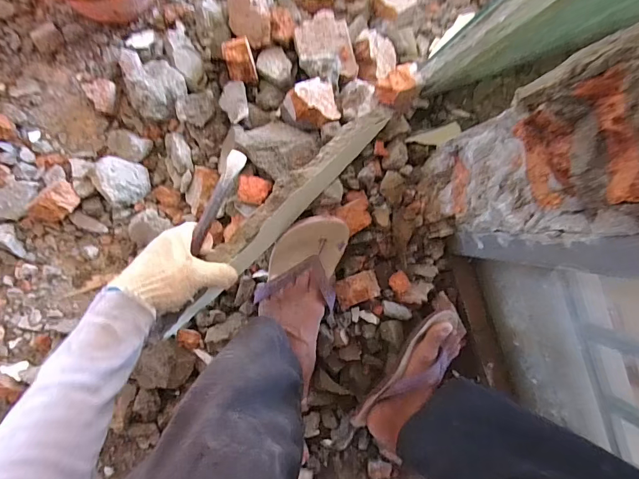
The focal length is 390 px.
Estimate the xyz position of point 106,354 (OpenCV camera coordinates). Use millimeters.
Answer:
(-187, 101, 346)

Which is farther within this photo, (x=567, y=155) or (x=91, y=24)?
(x=91, y=24)

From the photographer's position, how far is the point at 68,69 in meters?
0.68

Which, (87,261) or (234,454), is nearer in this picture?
(234,454)

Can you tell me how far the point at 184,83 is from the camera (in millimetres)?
643

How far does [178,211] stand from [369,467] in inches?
22.82

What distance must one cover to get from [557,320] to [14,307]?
89.9 centimetres

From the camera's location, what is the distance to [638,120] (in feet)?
0.75

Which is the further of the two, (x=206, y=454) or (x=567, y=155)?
(x=567, y=155)

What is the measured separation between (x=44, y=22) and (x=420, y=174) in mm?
674

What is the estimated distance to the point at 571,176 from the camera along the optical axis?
0.984 ft

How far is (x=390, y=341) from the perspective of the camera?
0.63m

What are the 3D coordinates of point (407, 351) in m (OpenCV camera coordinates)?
(0.138, 0.177, 0.624)

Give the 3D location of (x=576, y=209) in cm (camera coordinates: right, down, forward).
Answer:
(22.6, -2.6, 34.8)

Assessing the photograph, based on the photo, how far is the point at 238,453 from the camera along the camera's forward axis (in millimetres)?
224

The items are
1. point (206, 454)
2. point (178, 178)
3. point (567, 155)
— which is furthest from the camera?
point (178, 178)

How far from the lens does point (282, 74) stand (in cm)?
64.4

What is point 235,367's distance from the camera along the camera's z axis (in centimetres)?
32.8

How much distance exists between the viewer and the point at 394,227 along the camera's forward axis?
0.62 meters

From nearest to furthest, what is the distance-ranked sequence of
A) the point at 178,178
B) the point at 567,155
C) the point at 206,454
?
the point at 206,454 → the point at 567,155 → the point at 178,178

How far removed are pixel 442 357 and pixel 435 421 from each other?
0.10m

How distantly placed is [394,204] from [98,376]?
445mm

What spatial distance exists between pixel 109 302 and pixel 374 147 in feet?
1.39
